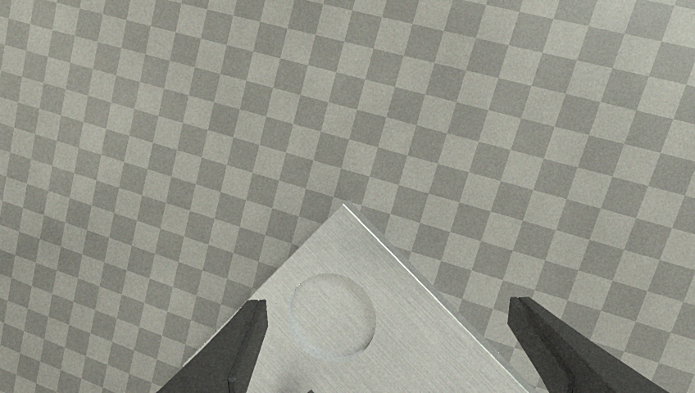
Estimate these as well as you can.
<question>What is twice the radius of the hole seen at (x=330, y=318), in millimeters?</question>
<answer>48</answer>
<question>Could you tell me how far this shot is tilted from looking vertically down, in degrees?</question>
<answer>12</answer>
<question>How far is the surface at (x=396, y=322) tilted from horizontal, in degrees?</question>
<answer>0</answer>
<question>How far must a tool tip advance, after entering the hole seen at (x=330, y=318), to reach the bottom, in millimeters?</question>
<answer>6</answer>
